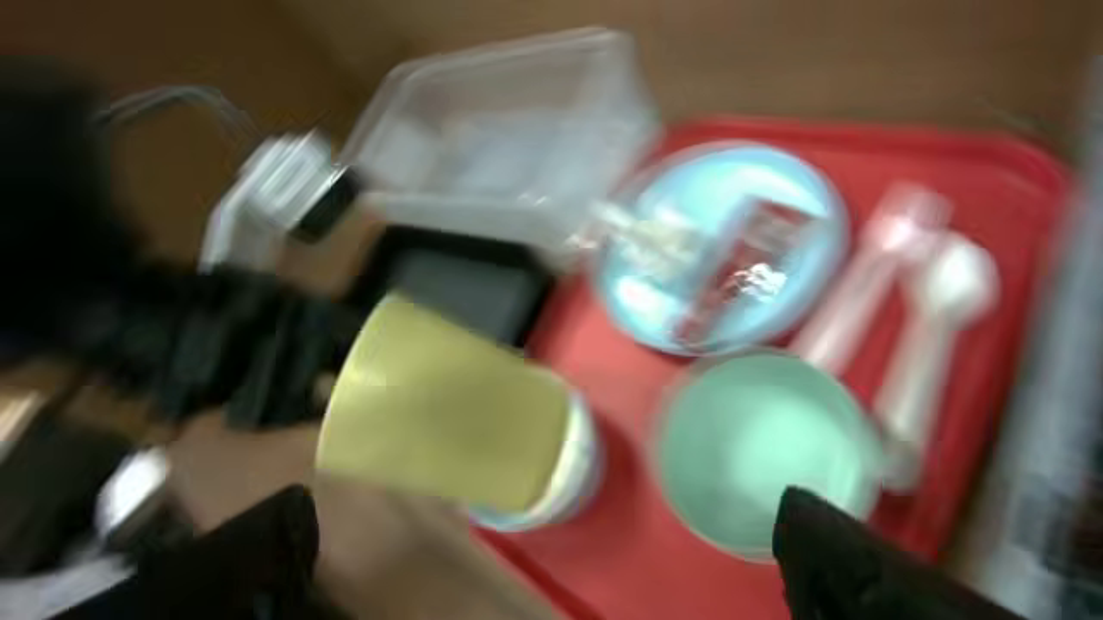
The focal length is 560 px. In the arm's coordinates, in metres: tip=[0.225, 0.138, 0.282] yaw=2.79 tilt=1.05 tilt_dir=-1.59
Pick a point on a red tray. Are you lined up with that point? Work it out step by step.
Red tray: at (617, 565)
Going straight down, the gripper lands at: (801, 598)
Offset right in the image ~ -0.114 m
Offset up in the image ~ 0.023 m
Image right, in the arm's axes = (cos(yaw), sin(yaw)) = (cos(2.79), sin(2.79)) = (-0.939, 0.344)
Image up, in the arm's axes = (-sin(yaw), cos(yaw)) = (-0.344, -0.939)
Move = offset right * image right + offset up * image up = -0.114 * (-0.939, 0.344) + 0.023 * (-0.344, -0.939) = (0.099, -0.061) m
Goal = tip + move = (0.225, 0.138) + (0.099, -0.061) = (0.324, 0.077) m
Distance to move = sqrt(0.099**2 + (-0.061)**2) = 0.116 m
Lined up (within 0.02 m)? 0.116 >= 0.02, so no
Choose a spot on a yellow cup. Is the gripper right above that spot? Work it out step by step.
Yellow cup: at (445, 415)
Going straight down, the gripper lands at: (801, 598)
Offset right in the image ~ -0.087 m
Offset up in the image ~ 0.054 m
Image right, in the arm's axes = (cos(yaw), sin(yaw)) = (cos(2.79), sin(2.79)) = (-0.939, 0.344)
Image up, in the arm's axes = (-sin(yaw), cos(yaw)) = (-0.344, -0.939)
Move = offset right * image right + offset up * image up = -0.087 * (-0.939, 0.344) + 0.054 * (-0.344, -0.939) = (0.063, -0.081) m
Goal = tip + move = (0.225, 0.138) + (0.063, -0.081) = (0.288, 0.057) m
Distance to move = sqrt(0.063**2 + (-0.081)**2) = 0.103 m
Lined up (within 0.02 m)? 0.103 >= 0.02, so no
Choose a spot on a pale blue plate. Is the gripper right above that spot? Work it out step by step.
Pale blue plate: at (710, 181)
Going straight down, the gripper lands at: (801, 598)
Offset right in the image ~ -0.008 m
Offset up in the image ~ 0.318 m
Image right, in the arm's axes = (cos(yaw), sin(yaw)) = (cos(2.79), sin(2.79)) = (-0.939, 0.344)
Image up, in the arm's axes = (-sin(yaw), cos(yaw)) = (-0.344, -0.939)
Move = offset right * image right + offset up * image up = -0.008 * (-0.939, 0.344) + 0.318 * (-0.344, -0.939) = (-0.102, -0.301) m
Goal = tip + move = (0.225, 0.138) + (-0.102, -0.301) = (0.123, -0.163) m
Distance to move = sqrt((-0.102)**2 + (-0.301)**2) = 0.318 m
Lined up (within 0.02 m)? 0.318 >= 0.02, so no
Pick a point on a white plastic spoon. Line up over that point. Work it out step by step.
White plastic spoon: at (952, 285)
Going straight down, the gripper lands at: (801, 598)
Offset right in the image ~ 0.122 m
Offset up in the image ~ 0.168 m
Image right, in the arm's axes = (cos(yaw), sin(yaw)) = (cos(2.79), sin(2.79)) = (-0.939, 0.344)
Image up, in the arm's axes = (-sin(yaw), cos(yaw)) = (-0.344, -0.939)
Move = offset right * image right + offset up * image up = 0.122 * (-0.939, 0.344) + 0.168 * (-0.344, -0.939) = (-0.172, -0.116) m
Goal = tip + move = (0.225, 0.138) + (-0.172, -0.116) = (0.053, 0.022) m
Distance to move = sqrt((-0.172)**2 + (-0.116)**2) = 0.207 m
Already lined up (within 0.02 m)? 0.207 >= 0.02, so no
